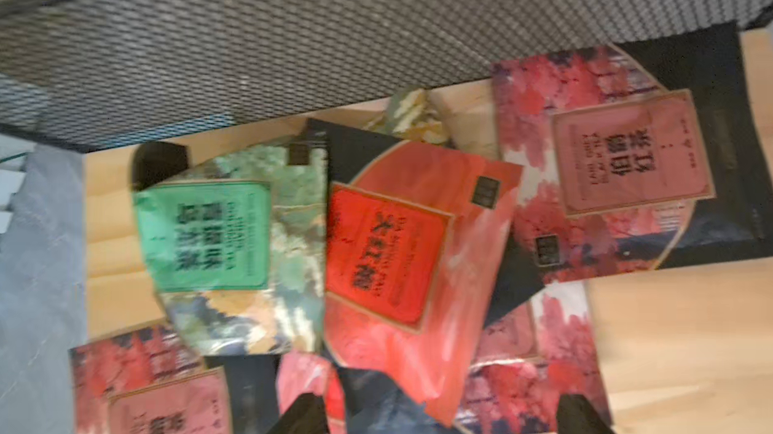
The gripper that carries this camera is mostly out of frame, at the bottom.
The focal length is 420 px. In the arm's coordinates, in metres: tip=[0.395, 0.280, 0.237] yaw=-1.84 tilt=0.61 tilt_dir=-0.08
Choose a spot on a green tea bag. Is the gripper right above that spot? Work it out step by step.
Green tea bag: at (234, 220)
Where the gripper would land: (454, 359)
Offset right in the image ≈ -0.078 m
Offset up in the image ≈ 0.044 m
Image right, in the arm's axes = (cos(yaw), sin(yaw)) = (cos(-1.84), sin(-1.84)) = (-0.266, -0.964)
Image up, in the arm's axes = (-sin(yaw), cos(yaw)) = (0.964, -0.266)
Move = offset right × image right + offset up × image up = -0.078 × (-0.266, -0.964) + 0.044 × (0.964, -0.266) = (0.063, 0.063) m
Goal = tip + move = (0.395, 0.280) + (0.063, 0.063) = (0.458, 0.343) m
Length of the move = √(0.063² + 0.063²) = 0.089 m
Lined up (within 0.02 m)? 0.089 ≥ 0.02, so no
